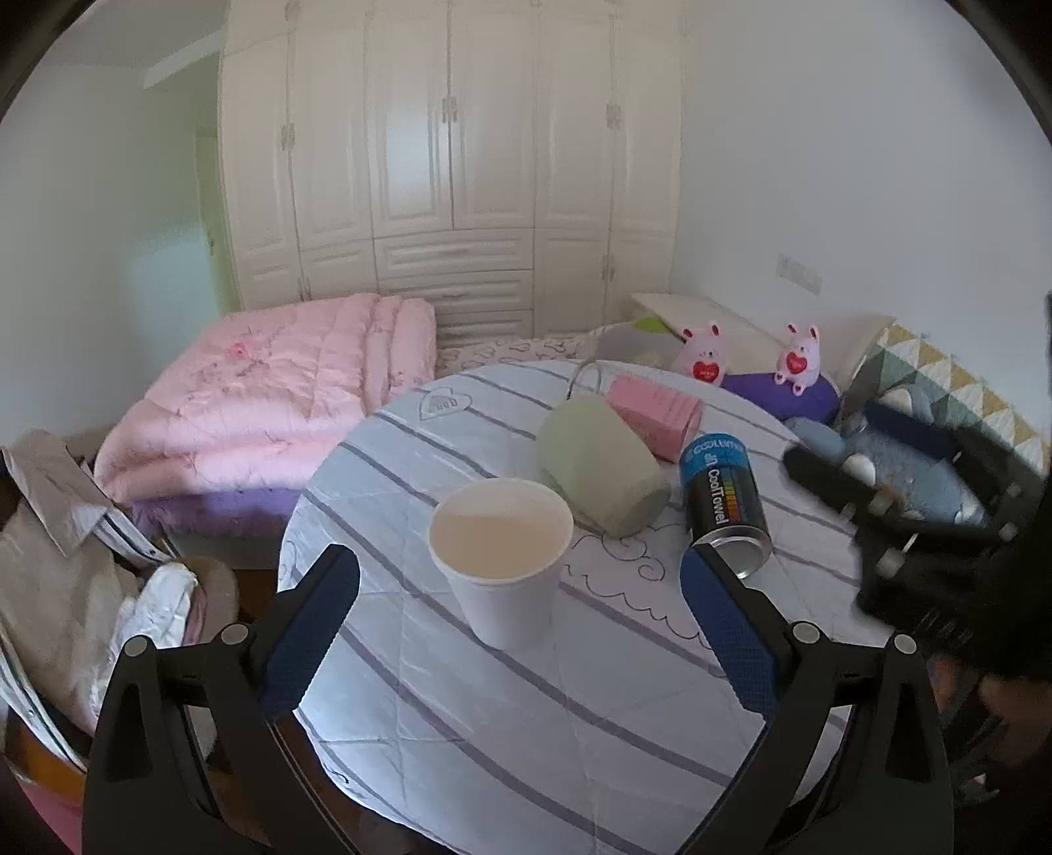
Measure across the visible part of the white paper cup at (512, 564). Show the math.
Actual size ≈ 6.7 cm
Edge pixels: (426, 542), (561, 577)
Size in pixels = √((561 - 426)² + (577 - 542)²) = 139 px
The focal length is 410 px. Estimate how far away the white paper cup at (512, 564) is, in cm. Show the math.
Depth = focal length × actual size / size in pixels = 410 × 6.7 / 139 = 19.8 cm
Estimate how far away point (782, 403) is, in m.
0.767
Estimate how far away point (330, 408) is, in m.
0.804
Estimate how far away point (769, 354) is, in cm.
121.8
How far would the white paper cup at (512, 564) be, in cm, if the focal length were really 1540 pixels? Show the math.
Depth = focal length × actual size / size in pixels = 1540 × 6.7 / 139 = 74.2 cm
